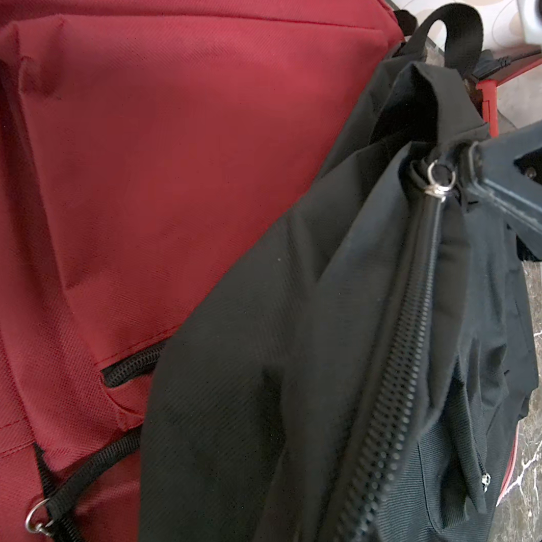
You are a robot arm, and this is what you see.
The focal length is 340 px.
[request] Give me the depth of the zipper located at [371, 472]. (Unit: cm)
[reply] It's roughly 7.4 cm from the lens.
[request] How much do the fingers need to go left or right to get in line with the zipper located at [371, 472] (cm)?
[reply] About 1.2 cm to the right.
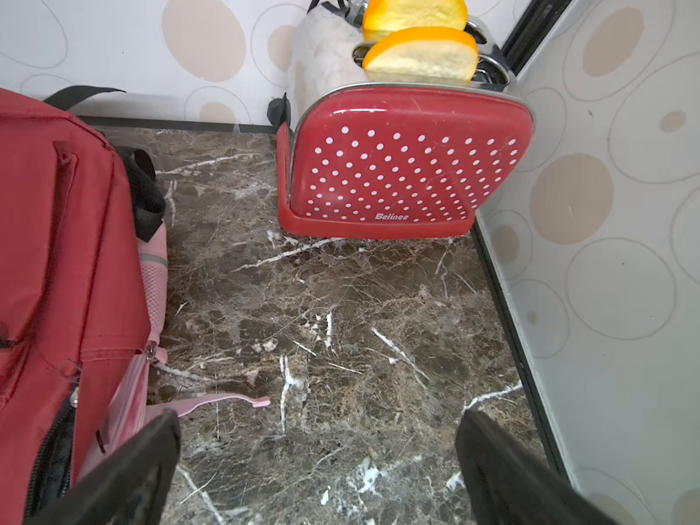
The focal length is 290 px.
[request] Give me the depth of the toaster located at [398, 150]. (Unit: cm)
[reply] It's roughly 28.4 cm from the lens.
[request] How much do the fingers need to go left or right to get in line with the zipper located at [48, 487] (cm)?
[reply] About 17.8 cm to the left.
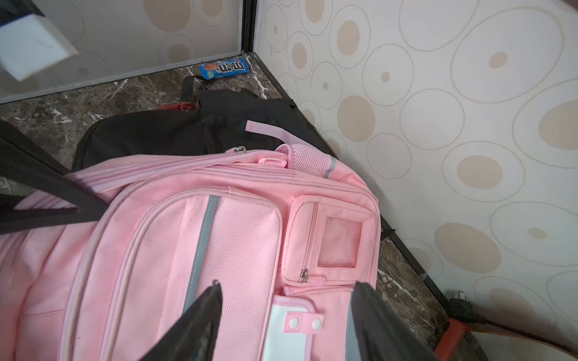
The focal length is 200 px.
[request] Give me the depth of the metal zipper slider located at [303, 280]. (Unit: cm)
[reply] It's roughly 25.7 cm from the lens.
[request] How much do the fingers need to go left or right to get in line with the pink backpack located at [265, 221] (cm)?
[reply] About 2.6 cm to the left.
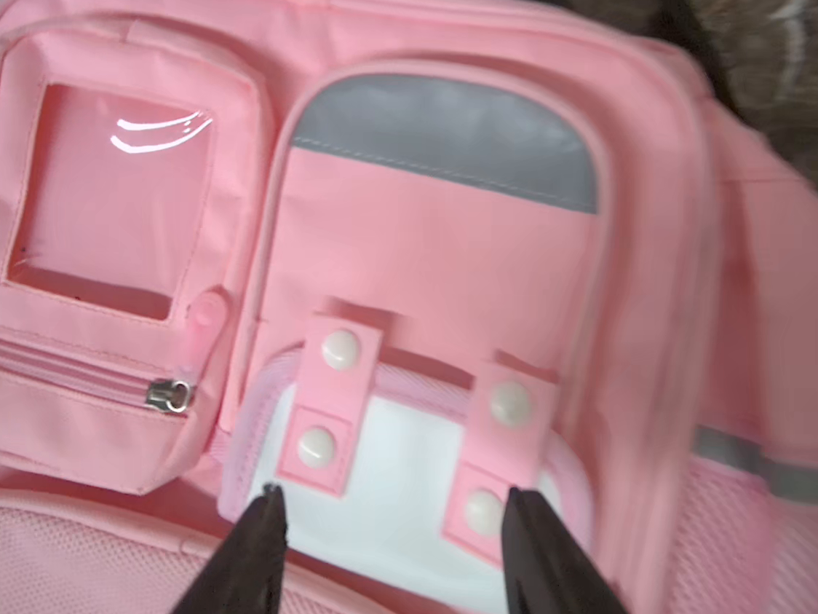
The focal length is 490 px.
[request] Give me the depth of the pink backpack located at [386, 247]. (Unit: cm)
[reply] It's roughly 16.9 cm from the lens.
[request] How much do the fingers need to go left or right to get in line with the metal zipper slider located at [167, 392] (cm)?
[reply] About 8.3 cm to the left.
